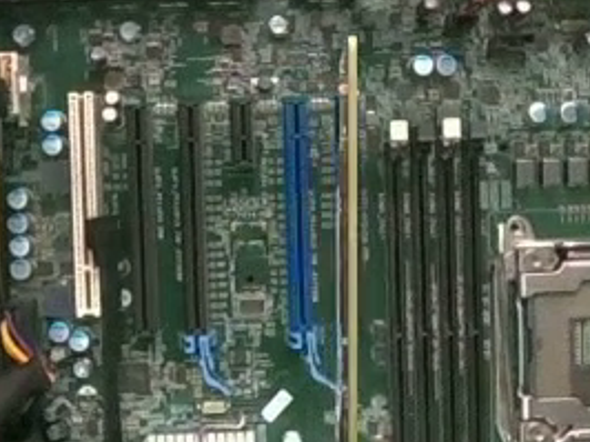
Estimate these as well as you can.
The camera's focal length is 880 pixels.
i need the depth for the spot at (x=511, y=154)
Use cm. ~34.9cm
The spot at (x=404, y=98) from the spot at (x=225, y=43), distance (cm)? ~7.4cm
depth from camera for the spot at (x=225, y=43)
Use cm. ~34.3cm
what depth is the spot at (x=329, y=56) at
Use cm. ~34.7cm
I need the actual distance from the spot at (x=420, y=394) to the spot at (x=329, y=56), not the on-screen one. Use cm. ~13.8cm
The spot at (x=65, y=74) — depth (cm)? ~34.4cm
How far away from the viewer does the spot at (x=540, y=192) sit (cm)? ~35.0cm
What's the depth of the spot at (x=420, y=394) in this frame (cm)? ~34.7cm
